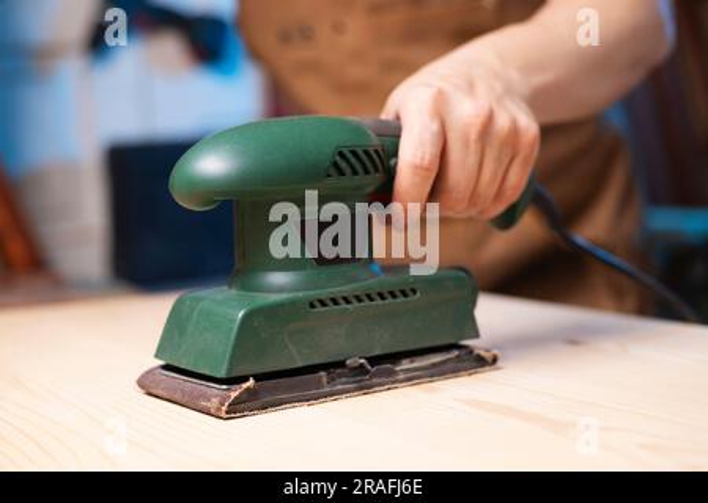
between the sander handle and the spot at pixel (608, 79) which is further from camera spot at pixel (608, 79)
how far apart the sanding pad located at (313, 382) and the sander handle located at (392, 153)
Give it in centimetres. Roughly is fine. 13
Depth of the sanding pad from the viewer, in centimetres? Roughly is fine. 82
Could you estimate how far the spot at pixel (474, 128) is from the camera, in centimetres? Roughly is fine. 88
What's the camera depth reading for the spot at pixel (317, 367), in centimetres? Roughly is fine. 83
